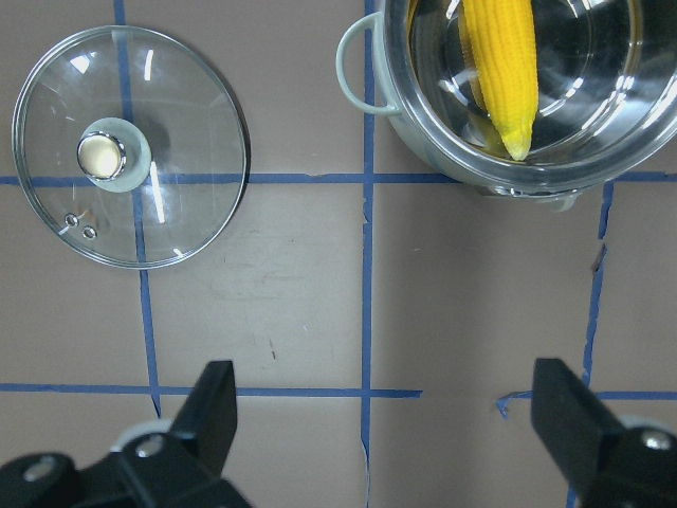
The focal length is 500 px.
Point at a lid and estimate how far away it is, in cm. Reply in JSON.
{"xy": [130, 140], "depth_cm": 45.2}
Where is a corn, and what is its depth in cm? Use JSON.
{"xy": [497, 26], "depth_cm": 37.4}
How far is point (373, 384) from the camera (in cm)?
54.3
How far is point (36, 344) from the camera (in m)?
0.547
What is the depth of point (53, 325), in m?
0.542
